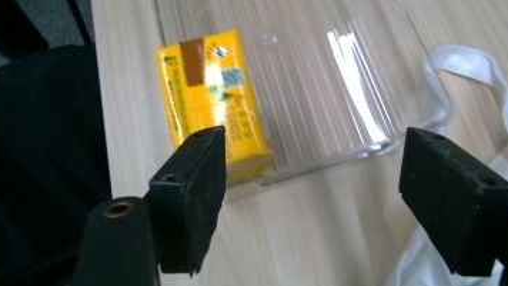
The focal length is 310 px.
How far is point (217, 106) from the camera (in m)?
0.144
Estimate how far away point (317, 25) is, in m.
0.283
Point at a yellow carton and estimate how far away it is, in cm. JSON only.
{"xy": [210, 106], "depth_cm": 14.4}
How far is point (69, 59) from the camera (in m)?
0.334
